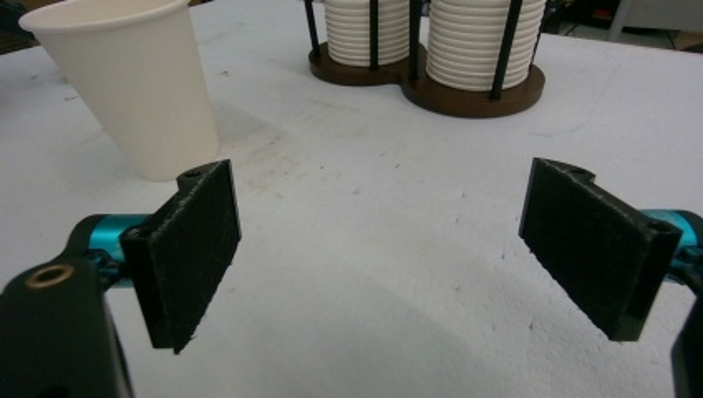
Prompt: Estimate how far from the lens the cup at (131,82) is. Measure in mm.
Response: approximately 173 millimeters

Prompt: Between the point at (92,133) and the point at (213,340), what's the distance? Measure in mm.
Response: approximately 220 millimeters

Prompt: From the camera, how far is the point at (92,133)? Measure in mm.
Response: approximately 269 millimeters

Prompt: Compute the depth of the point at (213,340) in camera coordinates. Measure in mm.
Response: approximately 136 millimeters

